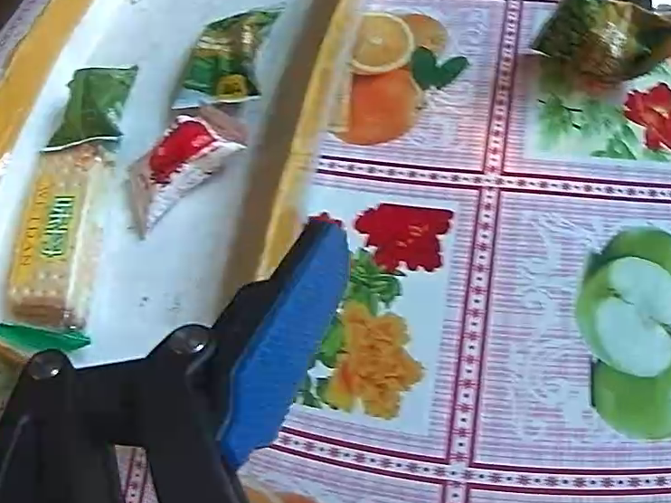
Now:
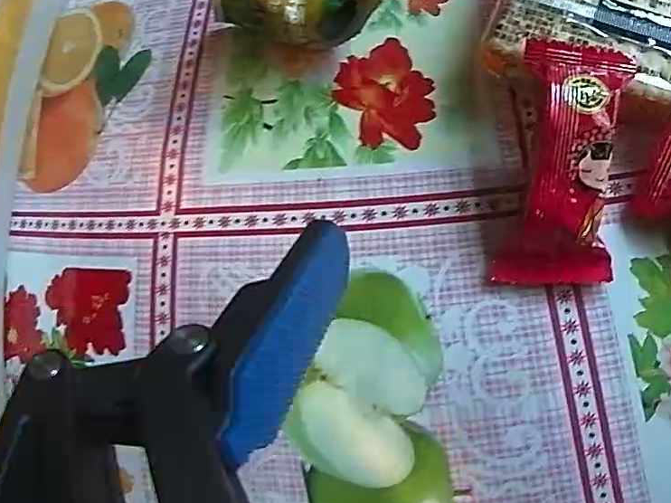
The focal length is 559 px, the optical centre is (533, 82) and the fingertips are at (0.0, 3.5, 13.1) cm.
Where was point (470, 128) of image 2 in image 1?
out of view
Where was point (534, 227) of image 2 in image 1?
out of view
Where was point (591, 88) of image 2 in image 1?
out of view
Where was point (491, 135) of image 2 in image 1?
out of view
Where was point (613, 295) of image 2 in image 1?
out of view
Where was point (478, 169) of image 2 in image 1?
out of view
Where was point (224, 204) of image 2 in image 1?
[543, 173]
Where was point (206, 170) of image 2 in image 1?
[527, 148]
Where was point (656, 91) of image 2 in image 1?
out of view
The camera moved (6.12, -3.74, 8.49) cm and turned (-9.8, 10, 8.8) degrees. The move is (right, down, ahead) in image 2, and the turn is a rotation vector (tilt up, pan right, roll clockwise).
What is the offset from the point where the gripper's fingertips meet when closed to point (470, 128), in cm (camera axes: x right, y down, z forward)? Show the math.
Same point in image 1: out of view, so can't triangulate
Depth ≈ 17.5 cm
Right of the camera = (x - centre x) × depth / focal length = (470 - 533) × 17.5 / 559 = -2.0 cm
Down from the camera = (y - centre y) × depth / focal length = (128 - 82) × 17.5 / 559 = 1.4 cm
From the fingertips = (right, down, depth) - fingertips = (-2.0, 1.4, 17.5) - (0.0, 3.5, 13.1) = (-2.0, -2.1, 4.4) cm
Between the fingers? no
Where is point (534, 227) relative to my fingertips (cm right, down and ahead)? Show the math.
Same point in image 1: out of view, so can't triangulate
Depth ≈ 14.7 cm
Right of the camera = (x - centre x) × depth / focal length = (534 - 533) × 14.7 / 559 = 0.0 cm
Down from the camera = (y - centre y) × depth / focal length = (227 - 82) × 14.7 / 559 = 3.8 cm
From the fingertips = (right, down, depth) - fingertips = (0.0, 3.8, 14.7) - (0.0, 3.5, 13.1) = (0.0, 0.3, 1.6) cm
Between the fingers? maybe
